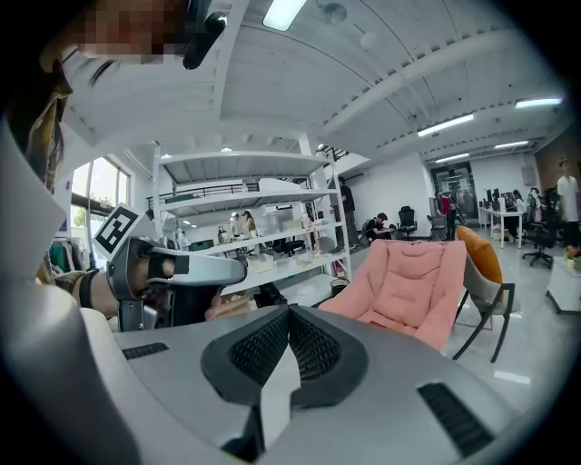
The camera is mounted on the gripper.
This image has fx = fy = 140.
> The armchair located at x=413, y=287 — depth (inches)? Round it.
25 inches
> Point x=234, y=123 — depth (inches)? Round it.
61 inches
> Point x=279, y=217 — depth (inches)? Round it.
54 inches
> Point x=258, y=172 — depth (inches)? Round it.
67 inches
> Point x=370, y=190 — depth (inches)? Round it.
178 inches
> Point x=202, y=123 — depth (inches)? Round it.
55 inches
